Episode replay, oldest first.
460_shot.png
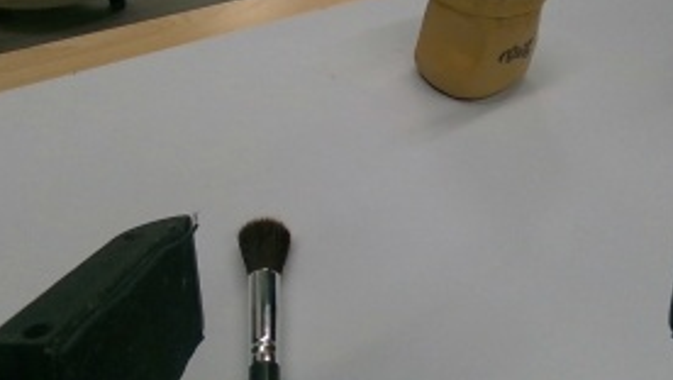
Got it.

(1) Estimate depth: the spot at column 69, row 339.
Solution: 2.5 inches
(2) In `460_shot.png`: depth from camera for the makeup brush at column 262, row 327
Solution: 8.8 inches
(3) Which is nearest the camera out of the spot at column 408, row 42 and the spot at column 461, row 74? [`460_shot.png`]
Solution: the spot at column 461, row 74
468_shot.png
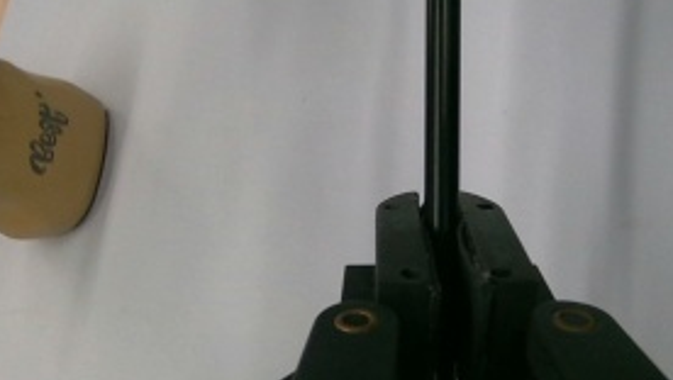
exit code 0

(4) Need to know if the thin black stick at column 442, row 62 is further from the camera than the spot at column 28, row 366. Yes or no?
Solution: no
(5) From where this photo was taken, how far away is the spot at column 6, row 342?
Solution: 11.8 inches
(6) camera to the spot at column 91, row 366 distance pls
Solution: 10.0 inches
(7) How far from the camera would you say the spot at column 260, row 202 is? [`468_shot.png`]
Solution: 8.7 inches
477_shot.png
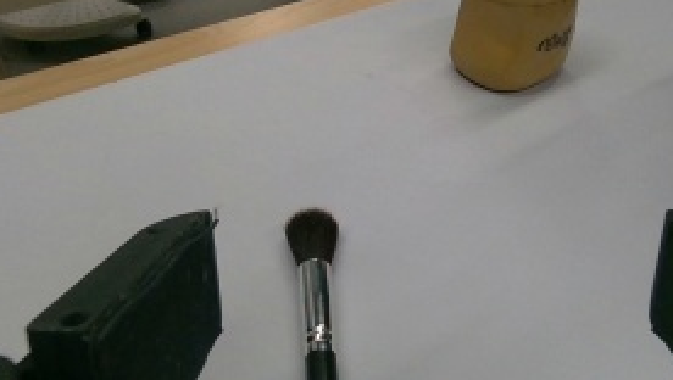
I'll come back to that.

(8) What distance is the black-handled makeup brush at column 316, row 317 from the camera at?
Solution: 8.5 inches
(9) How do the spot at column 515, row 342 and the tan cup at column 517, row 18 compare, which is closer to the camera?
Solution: the spot at column 515, row 342
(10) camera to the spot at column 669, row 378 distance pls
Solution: 7.5 inches
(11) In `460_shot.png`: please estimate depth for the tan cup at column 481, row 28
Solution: 12.8 inches
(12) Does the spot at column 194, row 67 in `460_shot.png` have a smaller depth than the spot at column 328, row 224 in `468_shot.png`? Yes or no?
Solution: no
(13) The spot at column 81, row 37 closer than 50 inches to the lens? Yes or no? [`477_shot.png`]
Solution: no
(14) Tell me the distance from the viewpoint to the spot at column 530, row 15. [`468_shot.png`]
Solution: 6.8 inches
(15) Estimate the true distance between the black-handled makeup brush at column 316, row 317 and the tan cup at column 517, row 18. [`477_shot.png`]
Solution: 8.8 inches
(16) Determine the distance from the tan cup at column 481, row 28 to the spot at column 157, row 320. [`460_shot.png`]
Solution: 11.6 inches
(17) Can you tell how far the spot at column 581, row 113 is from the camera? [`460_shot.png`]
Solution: 13.8 inches
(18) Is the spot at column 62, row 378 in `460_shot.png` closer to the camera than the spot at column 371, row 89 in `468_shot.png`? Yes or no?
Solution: yes
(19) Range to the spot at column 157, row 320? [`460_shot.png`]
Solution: 3.2 inches
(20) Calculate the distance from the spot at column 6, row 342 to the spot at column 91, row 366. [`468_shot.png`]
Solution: 3.2 inches
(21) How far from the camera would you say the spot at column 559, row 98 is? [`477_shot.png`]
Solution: 13.6 inches
